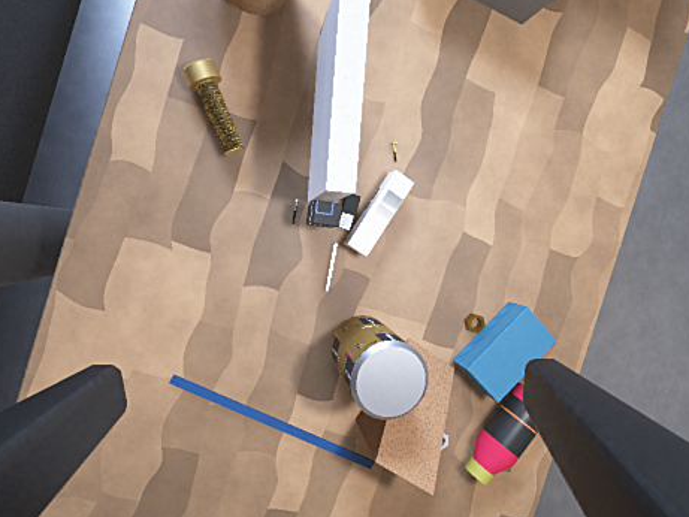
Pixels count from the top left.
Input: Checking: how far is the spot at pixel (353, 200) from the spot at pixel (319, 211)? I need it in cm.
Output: 7 cm
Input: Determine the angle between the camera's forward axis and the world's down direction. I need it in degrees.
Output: 10 deg
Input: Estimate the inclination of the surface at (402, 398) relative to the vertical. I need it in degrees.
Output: 90 deg
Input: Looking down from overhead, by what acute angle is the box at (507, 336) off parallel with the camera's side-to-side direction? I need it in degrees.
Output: 43 deg
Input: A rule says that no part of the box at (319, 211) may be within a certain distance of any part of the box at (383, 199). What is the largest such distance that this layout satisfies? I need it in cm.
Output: 2 cm
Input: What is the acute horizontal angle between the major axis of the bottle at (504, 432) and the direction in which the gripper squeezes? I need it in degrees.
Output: 49 deg
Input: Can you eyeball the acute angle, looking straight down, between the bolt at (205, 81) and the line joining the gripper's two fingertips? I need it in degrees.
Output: 69 deg
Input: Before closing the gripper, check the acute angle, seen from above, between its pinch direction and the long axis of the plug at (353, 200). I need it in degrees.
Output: 72 deg
